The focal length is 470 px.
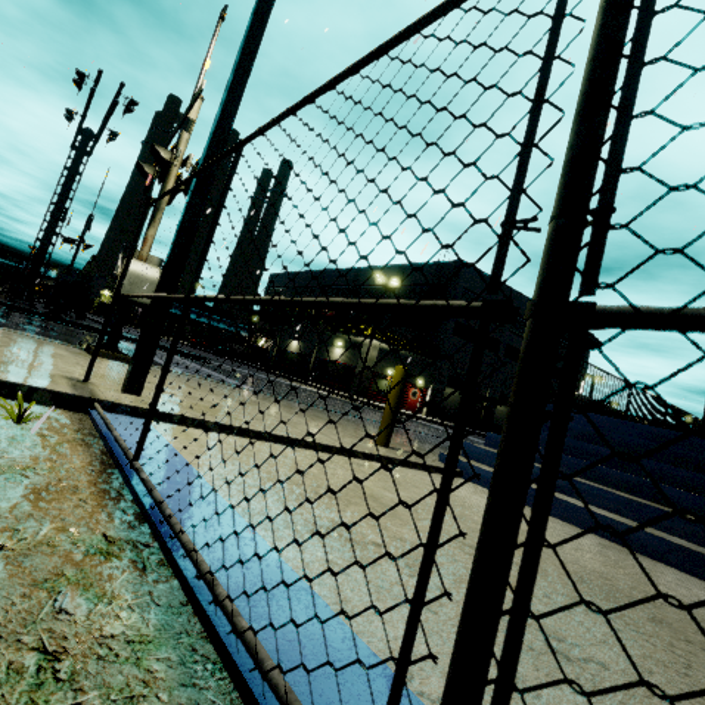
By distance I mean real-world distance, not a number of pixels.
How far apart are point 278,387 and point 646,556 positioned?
18.2 metres

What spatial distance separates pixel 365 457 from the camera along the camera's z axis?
5.91 meters

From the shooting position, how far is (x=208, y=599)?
1.64 metres

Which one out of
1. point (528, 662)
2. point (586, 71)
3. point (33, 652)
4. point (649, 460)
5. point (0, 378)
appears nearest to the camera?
point (586, 71)

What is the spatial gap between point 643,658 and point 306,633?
1.71 metres

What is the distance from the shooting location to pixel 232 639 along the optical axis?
1.47 meters

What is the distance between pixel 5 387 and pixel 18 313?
1997cm

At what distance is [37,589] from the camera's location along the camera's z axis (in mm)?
1470

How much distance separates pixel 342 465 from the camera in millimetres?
5075

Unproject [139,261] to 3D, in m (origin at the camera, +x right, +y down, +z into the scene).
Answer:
(-3.74, -1.61, 7.95)

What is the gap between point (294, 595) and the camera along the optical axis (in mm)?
1870

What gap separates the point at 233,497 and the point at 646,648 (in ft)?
7.27

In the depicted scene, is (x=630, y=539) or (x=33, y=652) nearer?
(x=33, y=652)

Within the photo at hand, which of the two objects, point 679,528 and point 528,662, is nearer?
point 528,662

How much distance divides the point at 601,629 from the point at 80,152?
85.6 ft

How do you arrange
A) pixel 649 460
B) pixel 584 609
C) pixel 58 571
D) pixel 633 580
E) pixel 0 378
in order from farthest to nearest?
pixel 649 460
pixel 633 580
pixel 0 378
pixel 584 609
pixel 58 571

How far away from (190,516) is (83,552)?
23.2 inches

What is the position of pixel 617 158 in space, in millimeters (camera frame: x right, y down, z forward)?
(481, -358, 859)

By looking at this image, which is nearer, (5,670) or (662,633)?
(5,670)

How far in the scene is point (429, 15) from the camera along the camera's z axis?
1.48m

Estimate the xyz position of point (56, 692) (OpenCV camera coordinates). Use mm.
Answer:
(-684, 774, 1128)

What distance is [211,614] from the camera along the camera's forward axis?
1.56 m

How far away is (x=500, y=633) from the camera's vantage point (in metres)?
2.13
